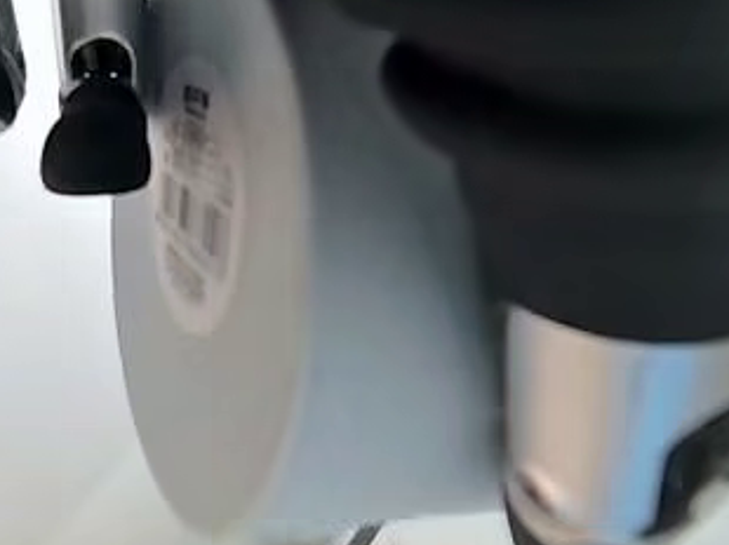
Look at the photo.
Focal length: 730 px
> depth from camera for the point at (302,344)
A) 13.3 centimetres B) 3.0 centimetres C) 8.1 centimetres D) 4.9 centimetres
C
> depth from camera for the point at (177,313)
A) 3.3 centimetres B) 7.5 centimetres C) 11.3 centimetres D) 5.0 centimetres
C
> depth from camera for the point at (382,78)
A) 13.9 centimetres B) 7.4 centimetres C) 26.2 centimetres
B
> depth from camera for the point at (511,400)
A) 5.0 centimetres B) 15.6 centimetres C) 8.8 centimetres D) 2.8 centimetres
C
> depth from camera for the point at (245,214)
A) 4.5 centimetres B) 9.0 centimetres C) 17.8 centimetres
B
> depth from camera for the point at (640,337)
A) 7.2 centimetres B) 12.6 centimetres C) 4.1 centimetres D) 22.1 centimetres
A
